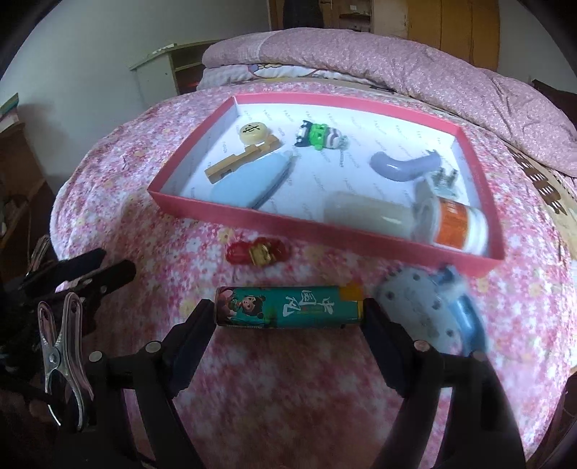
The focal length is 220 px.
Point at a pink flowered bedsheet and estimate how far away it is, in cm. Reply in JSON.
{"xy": [289, 379], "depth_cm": 11.2}
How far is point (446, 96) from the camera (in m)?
0.40
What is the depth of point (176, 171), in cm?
18.3
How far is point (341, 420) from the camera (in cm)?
9.5
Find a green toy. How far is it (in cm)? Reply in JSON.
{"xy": [319, 135], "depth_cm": 18.8}
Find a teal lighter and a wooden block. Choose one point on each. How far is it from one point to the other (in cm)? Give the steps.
Teal lighter: pixel (289, 307), depth ≈ 10.7 cm
Wooden block: pixel (238, 161), depth ≈ 18.9 cm
Difference in the image plane ≈ 11.5 cm
Depth difference = 18.9 - 10.7 = 8.2 cm
Distance = sqrt(difference in the image plane^2 + depth difference^2) = sqrt(11.5^2 + 8.2^2) = 14.1 cm
